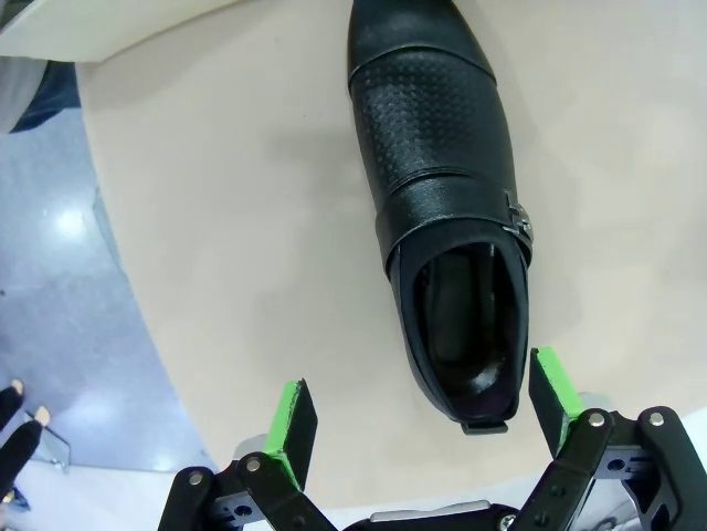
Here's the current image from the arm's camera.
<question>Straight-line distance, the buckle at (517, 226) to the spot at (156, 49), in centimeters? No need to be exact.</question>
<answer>26 centimetres</answer>
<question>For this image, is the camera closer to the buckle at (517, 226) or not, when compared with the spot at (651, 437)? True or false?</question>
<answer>False</answer>
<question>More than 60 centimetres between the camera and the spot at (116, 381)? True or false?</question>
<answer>True</answer>
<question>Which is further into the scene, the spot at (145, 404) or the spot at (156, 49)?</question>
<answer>The spot at (145, 404)</answer>
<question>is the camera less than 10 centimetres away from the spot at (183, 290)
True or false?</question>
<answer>False</answer>
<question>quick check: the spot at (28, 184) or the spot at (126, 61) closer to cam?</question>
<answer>The spot at (126, 61)</answer>
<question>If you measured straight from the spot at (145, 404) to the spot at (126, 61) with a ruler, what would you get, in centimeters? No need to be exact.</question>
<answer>163 centimetres</answer>
